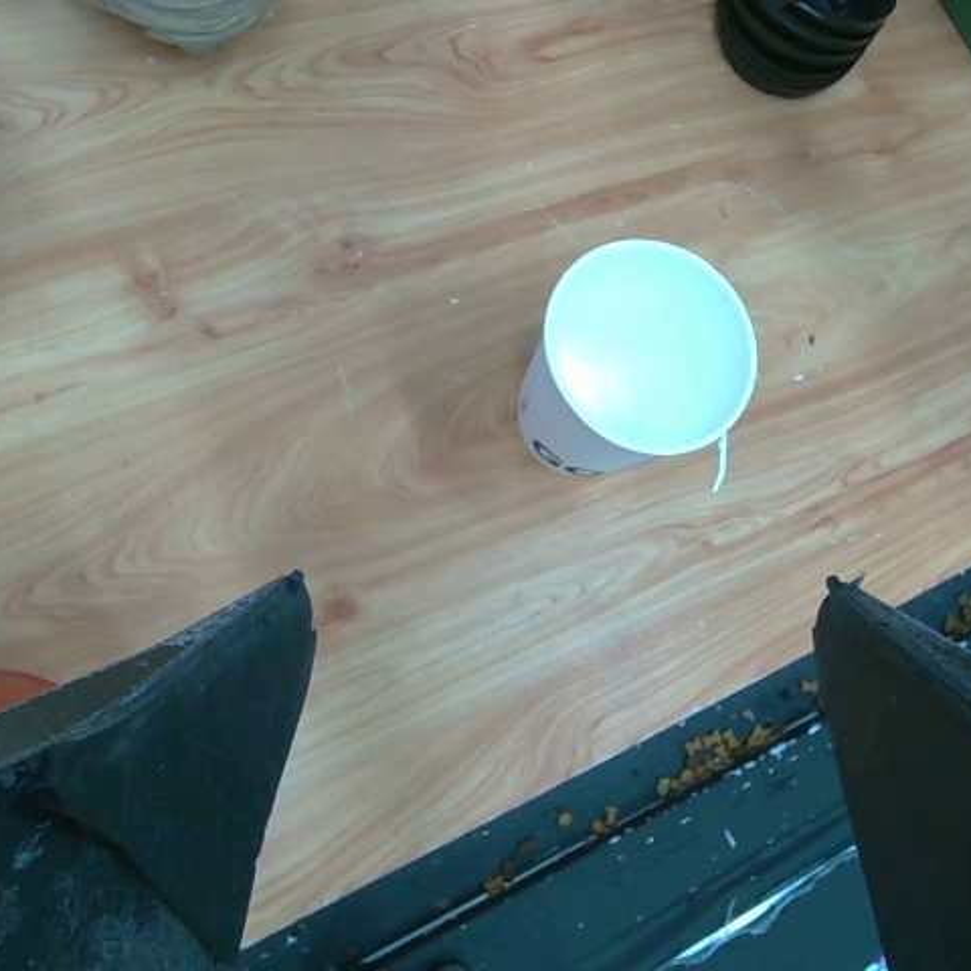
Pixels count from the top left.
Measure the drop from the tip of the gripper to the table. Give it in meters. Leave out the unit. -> 0.268
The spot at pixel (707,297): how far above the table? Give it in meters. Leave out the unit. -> 0.109
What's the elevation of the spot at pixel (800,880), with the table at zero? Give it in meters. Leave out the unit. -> 0.000
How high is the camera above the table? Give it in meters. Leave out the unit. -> 0.412
